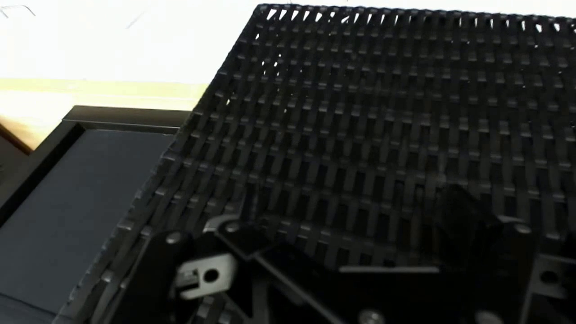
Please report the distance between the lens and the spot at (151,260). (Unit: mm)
~97 mm
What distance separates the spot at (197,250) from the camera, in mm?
~111 mm
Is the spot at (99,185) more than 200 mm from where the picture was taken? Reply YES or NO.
YES
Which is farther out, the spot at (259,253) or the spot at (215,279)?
the spot at (215,279)
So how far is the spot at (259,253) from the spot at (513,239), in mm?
~84 mm
